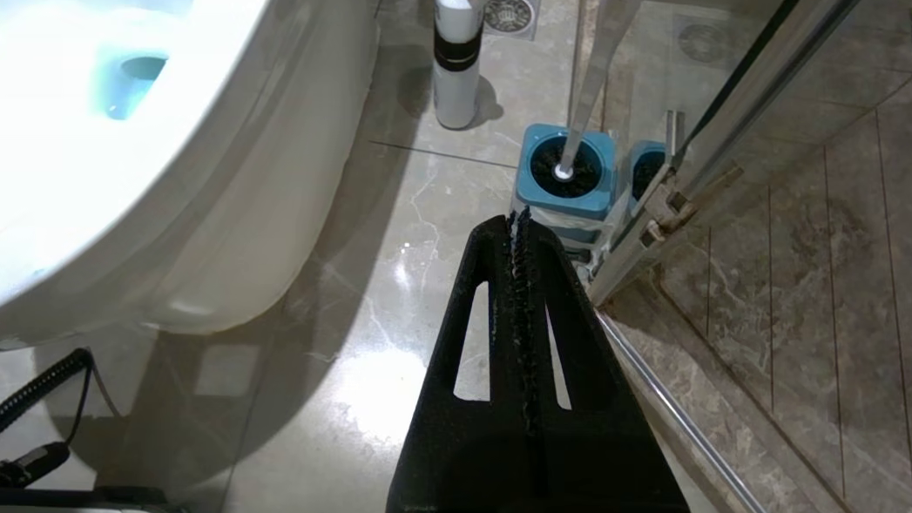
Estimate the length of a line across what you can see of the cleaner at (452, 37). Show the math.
Physical size ≈ 5.6 cm
Edges: (435, 37), (481, 39)
Size in pixels = √((481 − 435)² + (39 − 37)²) = 46 px
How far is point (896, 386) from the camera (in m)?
0.679
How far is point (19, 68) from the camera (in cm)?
52.1
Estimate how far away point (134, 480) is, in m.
0.637
